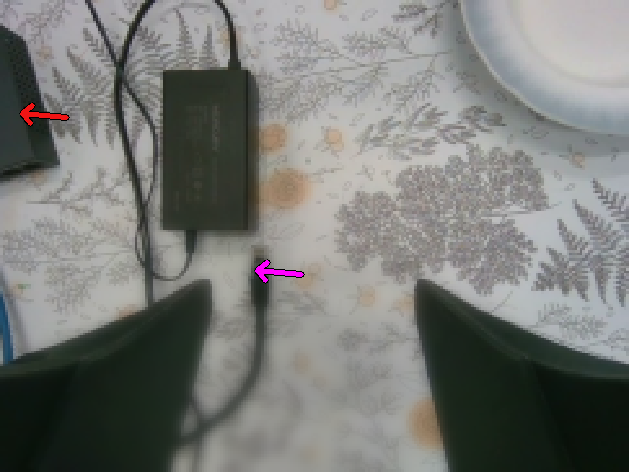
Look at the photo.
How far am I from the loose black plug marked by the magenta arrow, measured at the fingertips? 127 millimetres
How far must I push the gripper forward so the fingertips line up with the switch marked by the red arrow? 155 millimetres
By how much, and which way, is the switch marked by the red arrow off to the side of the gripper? left by 202 millimetres
